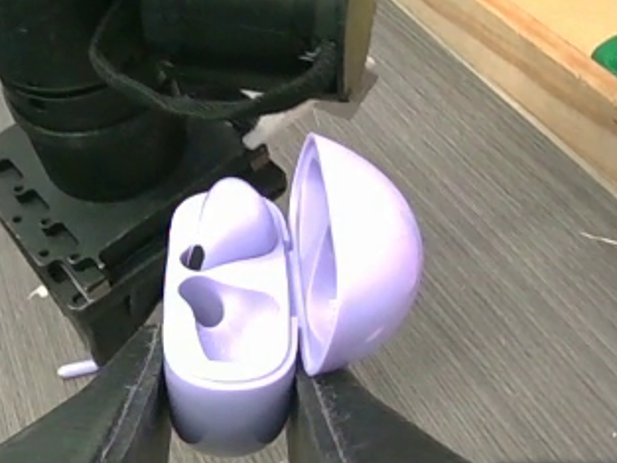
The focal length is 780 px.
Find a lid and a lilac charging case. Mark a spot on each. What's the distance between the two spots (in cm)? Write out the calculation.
Lid: pixel (353, 225), depth ≈ 11.1 cm
Lilac charging case: pixel (265, 294), depth ≈ 12.3 cm
Difference across the image ≈ 1.6 cm
Depth difference = 12.3 − 11.1 = 1.2 cm
Total distance = √(difference across the image² + depth difference²) = √(1.6² + 1.2²) = 2.0 cm
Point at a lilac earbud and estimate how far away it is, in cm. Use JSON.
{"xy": [235, 223], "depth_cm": 13.0}
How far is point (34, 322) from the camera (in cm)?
39.8
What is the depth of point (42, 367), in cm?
37.6
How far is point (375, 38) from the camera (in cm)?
54.2
